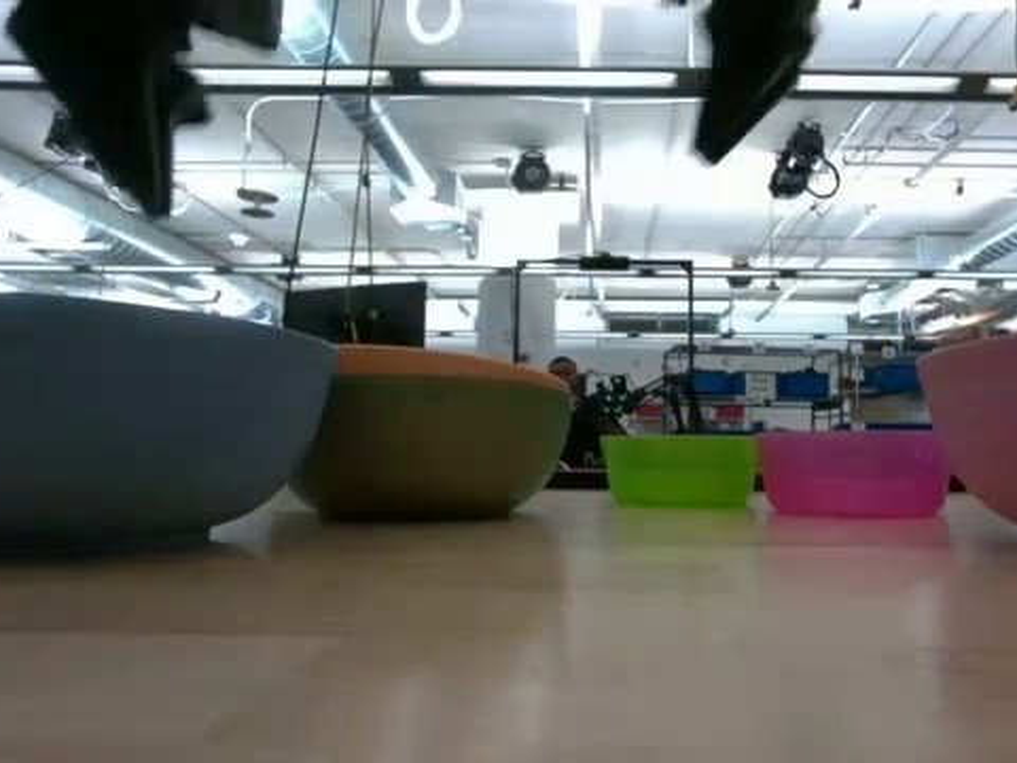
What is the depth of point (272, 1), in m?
0.353
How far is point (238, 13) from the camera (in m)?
0.356
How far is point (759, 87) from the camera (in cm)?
41.1
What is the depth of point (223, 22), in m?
0.366
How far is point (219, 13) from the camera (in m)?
0.358
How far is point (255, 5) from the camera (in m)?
0.345
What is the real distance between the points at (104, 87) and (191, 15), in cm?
7.4
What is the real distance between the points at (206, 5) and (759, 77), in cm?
29.9
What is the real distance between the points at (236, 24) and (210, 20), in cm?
1.3
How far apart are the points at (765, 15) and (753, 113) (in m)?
0.081
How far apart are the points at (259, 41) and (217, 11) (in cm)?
2.7
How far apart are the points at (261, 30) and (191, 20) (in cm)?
3.6
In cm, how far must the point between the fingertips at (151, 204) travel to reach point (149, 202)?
1.4
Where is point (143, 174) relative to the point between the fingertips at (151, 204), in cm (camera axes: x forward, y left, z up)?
-1.8, -0.8, 1.0
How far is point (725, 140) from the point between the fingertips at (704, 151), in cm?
2.2
